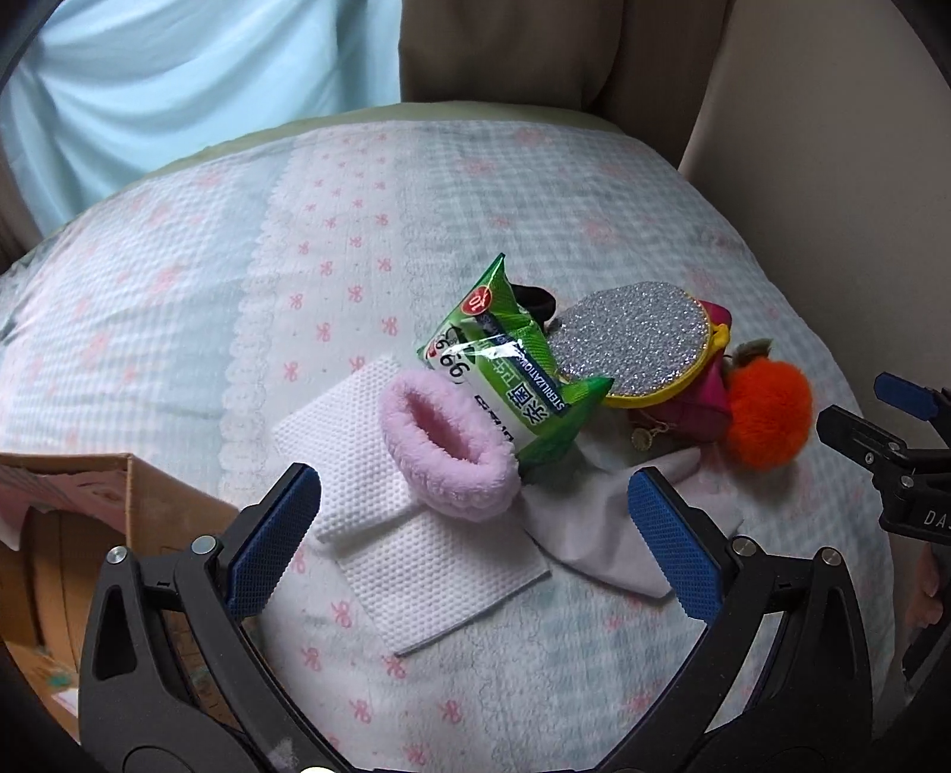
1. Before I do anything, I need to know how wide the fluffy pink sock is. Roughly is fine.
around 46 mm
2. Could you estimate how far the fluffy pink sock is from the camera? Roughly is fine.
around 146 mm
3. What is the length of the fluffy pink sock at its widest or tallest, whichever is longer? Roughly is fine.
around 79 mm
